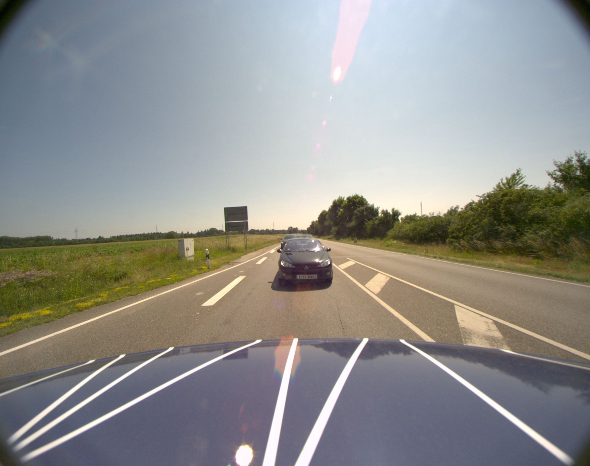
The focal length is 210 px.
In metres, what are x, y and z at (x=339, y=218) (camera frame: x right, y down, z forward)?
(10.17, -4.05, 49.08)

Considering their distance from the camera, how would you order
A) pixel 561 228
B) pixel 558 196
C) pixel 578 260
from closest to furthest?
pixel 578 260 → pixel 561 228 → pixel 558 196

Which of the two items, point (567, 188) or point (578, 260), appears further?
point (567, 188)

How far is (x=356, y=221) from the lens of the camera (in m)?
39.1

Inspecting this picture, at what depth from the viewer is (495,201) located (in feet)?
46.9

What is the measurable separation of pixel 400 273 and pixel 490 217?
498 inches

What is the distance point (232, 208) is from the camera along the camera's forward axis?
800 inches

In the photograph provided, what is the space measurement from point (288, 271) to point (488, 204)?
53.5 feet

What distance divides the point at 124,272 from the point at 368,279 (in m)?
10.1

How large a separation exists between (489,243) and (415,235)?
716cm

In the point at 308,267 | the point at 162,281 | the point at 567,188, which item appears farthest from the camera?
the point at 567,188

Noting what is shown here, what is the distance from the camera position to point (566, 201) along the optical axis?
12.2 meters

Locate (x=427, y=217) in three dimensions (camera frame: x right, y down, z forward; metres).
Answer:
(13.18, -1.79, 20.85)

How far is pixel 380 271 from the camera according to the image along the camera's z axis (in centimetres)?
852

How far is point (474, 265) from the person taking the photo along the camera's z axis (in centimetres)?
917

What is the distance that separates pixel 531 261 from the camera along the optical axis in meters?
10.2

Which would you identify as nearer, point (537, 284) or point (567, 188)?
point (537, 284)

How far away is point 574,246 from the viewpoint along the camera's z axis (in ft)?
32.5

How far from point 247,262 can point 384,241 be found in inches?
786

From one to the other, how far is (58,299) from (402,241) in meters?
21.9

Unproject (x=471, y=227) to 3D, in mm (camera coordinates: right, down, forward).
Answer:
(11629, -495, 13762)

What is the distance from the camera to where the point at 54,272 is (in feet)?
28.0

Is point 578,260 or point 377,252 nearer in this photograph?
point 578,260
